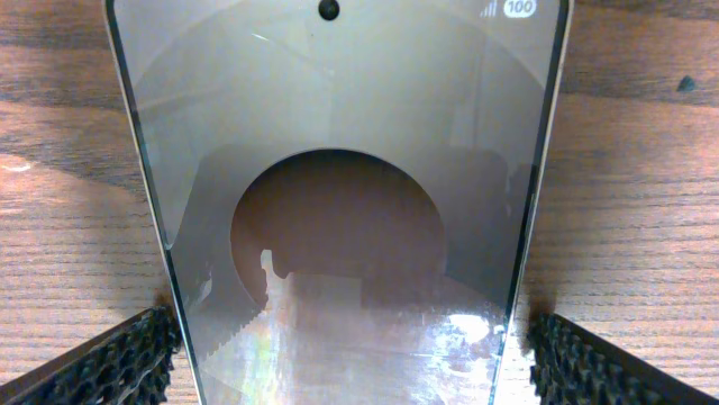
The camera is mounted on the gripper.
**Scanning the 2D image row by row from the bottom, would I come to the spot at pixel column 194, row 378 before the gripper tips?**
yes

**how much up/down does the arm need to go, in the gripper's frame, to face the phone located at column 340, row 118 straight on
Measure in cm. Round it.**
6 centimeters up

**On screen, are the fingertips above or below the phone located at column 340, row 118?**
below

